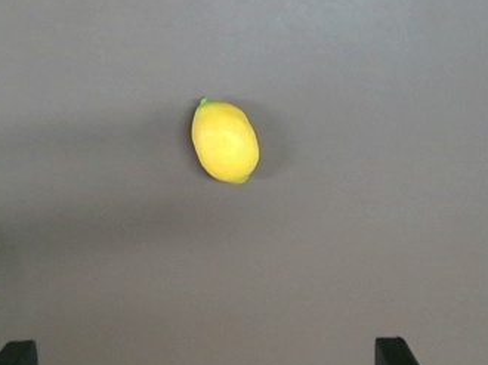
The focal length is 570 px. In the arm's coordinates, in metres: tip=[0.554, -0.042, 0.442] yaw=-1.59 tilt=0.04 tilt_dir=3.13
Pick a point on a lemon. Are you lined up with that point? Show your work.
Lemon: pixel (224, 135)
Going straight down, the gripper lands at: (230, 138)
Gap right in the image: about -0.006 m
Gap up in the image: about 0.003 m
Image right, in the arm's axes = (cos(yaw), sin(yaw)) = (cos(-1.59), sin(-1.59)) = (-0.019, -1.000)
Image up, in the arm's axes = (-sin(yaw), cos(yaw)) = (1.000, -0.019)
Move = gap right * image right + gap up * image up = -0.006 * (-0.019, -1.000) + 0.003 * (1.000, -0.019) = (0.003, 0.006) m
Target = tip + move = (0.554, -0.042) + (0.003, 0.006) = (0.557, -0.036) m
Length of the move = sqrt(0.003^2 + 0.006^2) = 0.007 m
Lined up (within 0.02 m)? 0.007 < 0.02, so yes
